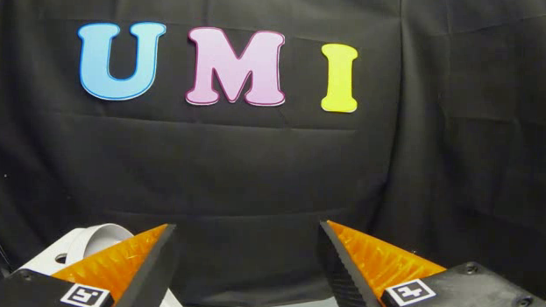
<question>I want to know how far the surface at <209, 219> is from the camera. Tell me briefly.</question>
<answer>Maybe 1001 millimeters.</answer>
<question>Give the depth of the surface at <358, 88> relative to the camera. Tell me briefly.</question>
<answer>Approximately 1129 millimeters.</answer>
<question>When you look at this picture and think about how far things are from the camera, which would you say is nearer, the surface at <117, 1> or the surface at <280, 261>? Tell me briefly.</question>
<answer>That's the surface at <117, 1>.</answer>
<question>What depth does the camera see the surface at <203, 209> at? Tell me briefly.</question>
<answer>Somewhere near 985 millimeters.</answer>
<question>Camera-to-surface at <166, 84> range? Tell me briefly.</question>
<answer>About 874 millimeters.</answer>
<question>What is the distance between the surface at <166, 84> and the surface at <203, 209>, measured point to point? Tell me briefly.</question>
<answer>That's roughly 514 millimeters.</answer>
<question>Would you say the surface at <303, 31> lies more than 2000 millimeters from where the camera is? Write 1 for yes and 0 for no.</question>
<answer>0</answer>
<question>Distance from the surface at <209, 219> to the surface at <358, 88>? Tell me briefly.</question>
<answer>Somewhere around 829 millimeters.</answer>
